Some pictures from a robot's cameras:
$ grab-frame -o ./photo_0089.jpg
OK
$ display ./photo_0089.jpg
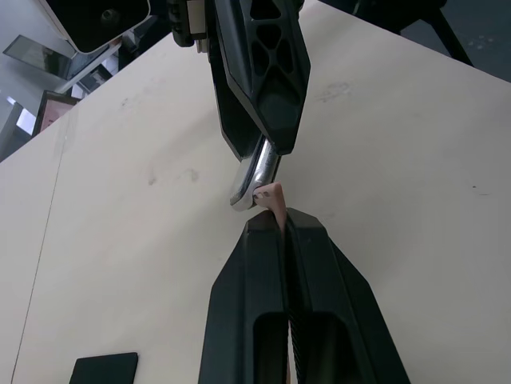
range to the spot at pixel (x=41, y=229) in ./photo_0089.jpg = 0.368 metres.
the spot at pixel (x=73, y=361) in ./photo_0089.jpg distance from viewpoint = 0.223 metres.
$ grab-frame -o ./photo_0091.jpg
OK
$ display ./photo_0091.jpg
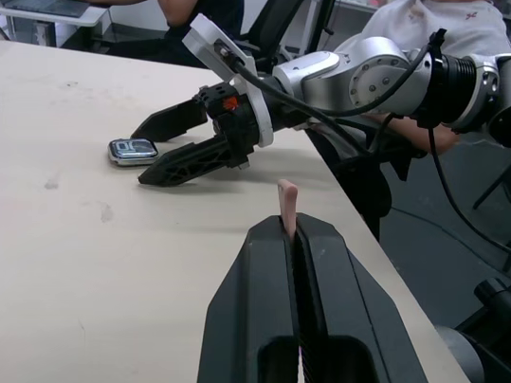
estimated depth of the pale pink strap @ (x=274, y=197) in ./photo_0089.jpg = 0.089 metres.
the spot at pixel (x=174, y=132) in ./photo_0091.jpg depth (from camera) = 0.362 metres.
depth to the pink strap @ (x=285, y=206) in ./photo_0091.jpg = 0.085 metres.
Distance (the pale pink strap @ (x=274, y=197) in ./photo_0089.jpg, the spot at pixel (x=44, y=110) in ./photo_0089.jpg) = 0.997 metres.
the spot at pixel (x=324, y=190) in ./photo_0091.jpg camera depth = 0.351 metres.
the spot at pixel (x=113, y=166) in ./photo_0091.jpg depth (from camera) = 0.320 metres.
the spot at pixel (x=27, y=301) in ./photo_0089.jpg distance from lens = 0.295 metres.
